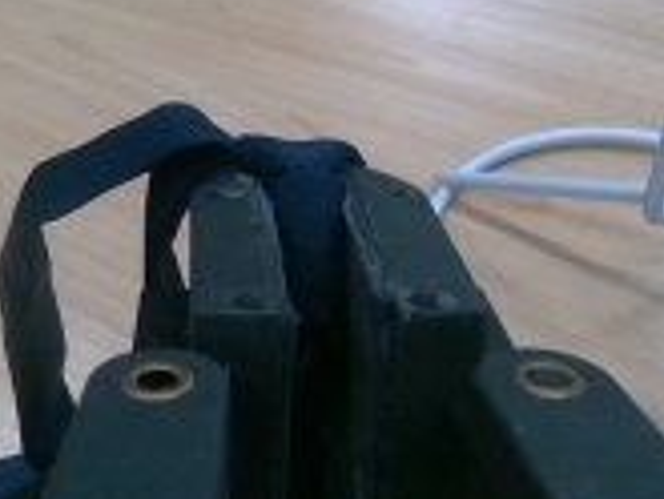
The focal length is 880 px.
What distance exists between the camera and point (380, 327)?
0.080 meters

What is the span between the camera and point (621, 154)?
0.311m

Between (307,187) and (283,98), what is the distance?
0.234 metres

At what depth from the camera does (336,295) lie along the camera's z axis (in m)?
0.097

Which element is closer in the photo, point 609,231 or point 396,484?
point 396,484

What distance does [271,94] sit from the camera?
334 millimetres

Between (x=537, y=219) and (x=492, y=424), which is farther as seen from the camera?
(x=537, y=219)

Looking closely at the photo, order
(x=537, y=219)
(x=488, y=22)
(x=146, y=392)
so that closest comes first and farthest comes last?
(x=146, y=392) → (x=537, y=219) → (x=488, y=22)

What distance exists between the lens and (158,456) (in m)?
0.062

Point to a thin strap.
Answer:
[74,191]

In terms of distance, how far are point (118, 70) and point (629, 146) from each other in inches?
7.66

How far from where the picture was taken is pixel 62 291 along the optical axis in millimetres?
256

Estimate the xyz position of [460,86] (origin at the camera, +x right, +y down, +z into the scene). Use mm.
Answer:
(48, -63, 341)

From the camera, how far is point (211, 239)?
0.289 feet

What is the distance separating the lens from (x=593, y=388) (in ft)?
0.241

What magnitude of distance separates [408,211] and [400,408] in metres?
0.025

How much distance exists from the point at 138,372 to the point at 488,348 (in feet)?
0.100

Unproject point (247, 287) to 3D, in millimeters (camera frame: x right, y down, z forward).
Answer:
(-8, 3, 80)
